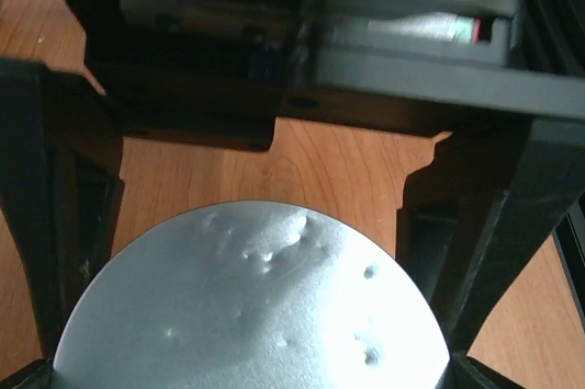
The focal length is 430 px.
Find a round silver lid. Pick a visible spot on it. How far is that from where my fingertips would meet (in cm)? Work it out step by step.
Where the fingertips would meet: pixel (253, 387), depth ~ 9.5 cm
Round silver lid: pixel (250, 351), depth ~ 9.0 cm
Ahead = object depth - fingertip depth = 9.0 - 9.5 = -0.5 cm
Right of the fingertips ~ -0.1 cm
Down from the fingertips ~ -1.0 cm
Straight-line distance = sqrt(ahead**2 + right**2 + down**2) = sqrt((-0.5)**2 + (-0.1)**2 + (-1.0)**2) = 1.1 cm
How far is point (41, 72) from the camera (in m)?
0.086
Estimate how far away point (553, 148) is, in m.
0.092
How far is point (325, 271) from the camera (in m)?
0.097
